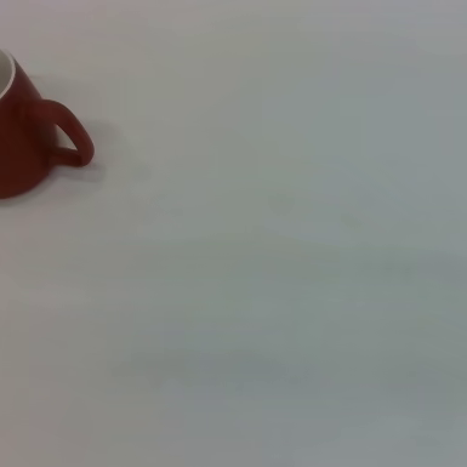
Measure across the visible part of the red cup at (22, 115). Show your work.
Physical size ≈ 9.5 cm
Edge pixels: (22, 69), (22, 192)
Size in pixels = 192 - 69 = 123 px
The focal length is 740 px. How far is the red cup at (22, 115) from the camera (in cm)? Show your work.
Depth = focal length · physical size / size in pixels = 740 · 9.5 / 123 = 57.2 cm
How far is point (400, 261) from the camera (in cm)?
54.7
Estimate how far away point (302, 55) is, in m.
0.653
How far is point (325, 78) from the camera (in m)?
0.638
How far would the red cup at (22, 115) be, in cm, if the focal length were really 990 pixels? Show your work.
Depth = focal length · physical size / size in pixels = 990 · 9.5 / 123 = 76.5 cm
